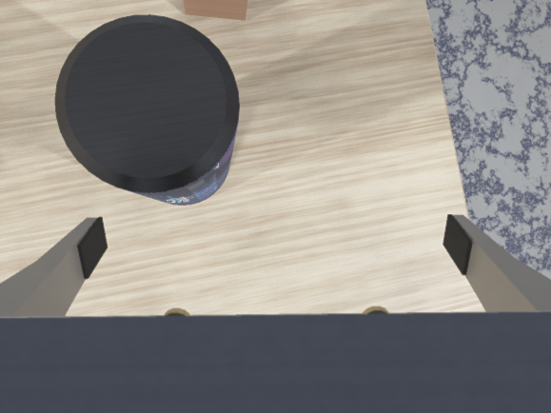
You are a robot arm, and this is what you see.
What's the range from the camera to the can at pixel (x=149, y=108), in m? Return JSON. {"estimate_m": 0.136}
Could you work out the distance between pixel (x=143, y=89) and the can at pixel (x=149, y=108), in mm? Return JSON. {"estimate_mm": 6}
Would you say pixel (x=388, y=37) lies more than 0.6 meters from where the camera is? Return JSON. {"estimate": false}
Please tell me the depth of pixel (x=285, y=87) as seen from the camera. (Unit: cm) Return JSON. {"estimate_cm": 27.7}
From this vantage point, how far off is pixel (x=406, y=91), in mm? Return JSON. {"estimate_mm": 286}
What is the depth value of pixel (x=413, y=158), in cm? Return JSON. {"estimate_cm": 28.5}
